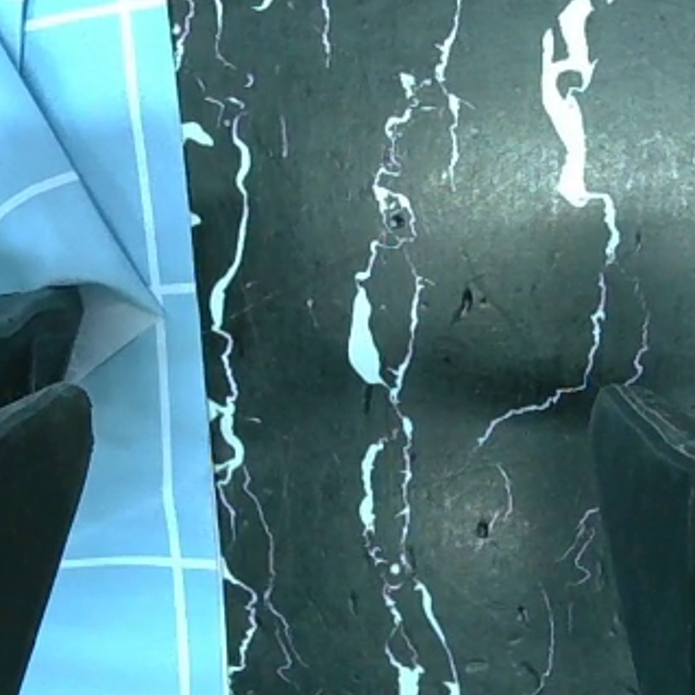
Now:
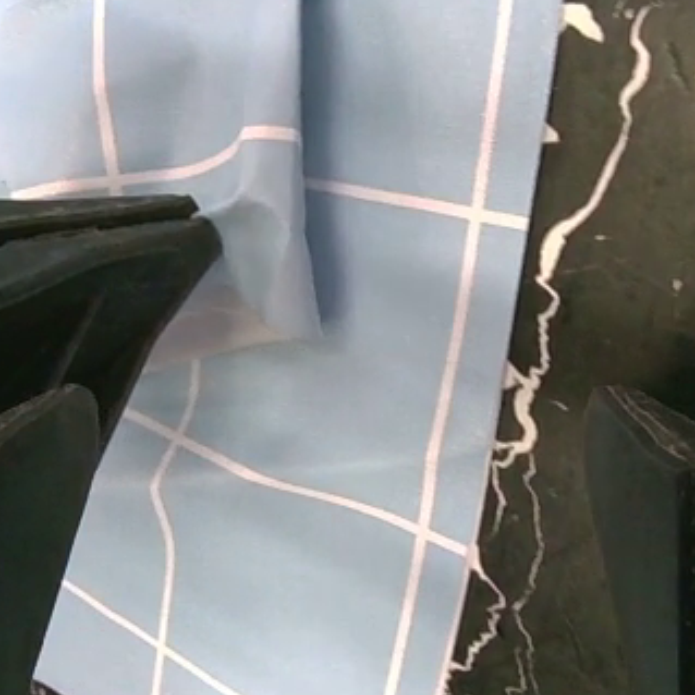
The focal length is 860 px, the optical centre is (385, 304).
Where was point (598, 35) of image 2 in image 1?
[209, 142]
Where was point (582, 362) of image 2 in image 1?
[261, 381]
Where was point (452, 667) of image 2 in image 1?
[230, 671]
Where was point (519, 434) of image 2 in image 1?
[231, 453]
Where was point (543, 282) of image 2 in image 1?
[217, 329]
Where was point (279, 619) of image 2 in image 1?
out of view
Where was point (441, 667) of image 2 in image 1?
[222, 675]
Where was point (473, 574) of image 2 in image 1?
[226, 582]
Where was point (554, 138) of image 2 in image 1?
[198, 220]
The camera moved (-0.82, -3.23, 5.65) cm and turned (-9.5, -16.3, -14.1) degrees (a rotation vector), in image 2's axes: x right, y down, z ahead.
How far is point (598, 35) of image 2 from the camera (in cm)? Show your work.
In image 1: (209, 142)
Lens distortion: small
Corrected for the turn = (209, 142) rotated by (9.5, 16.3, 14.1) degrees = (516, -18)
Disparity in x = 516 − 598 = -82 px
Pixels from centre = 516 − 385 = 131 px
Depth = (focal length × move right − pixels from centre × move ahead) ÷ disparity = (860 × (-0.82) − 131 × 5.65) ÷ (-82) = (-705.2 − 740.15) ÷ (-82) = -1445.35 ÷ (-82) = 17.6 cm
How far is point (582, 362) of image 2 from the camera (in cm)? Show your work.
In image 1: (261, 381)
Lens distortion: small
Corrected for the turn = (261, 381) rotated by (9.5, 16.3, 14.1) degrees = (508, 236)
Disparity in y = 236 − 362 = -126 px
Pixels from centre = 236 − 304 = -68 px
Depth = (focal length × move down − pixels from centre × move ahead) ÷ disparity = (860 × (-3.23) − (-68) × 5.65) ÷ (-126) = (-2777.8 − (-384.2)) ÷ (-126) = -2393.6 ÷ (-126) = 19.0 cm
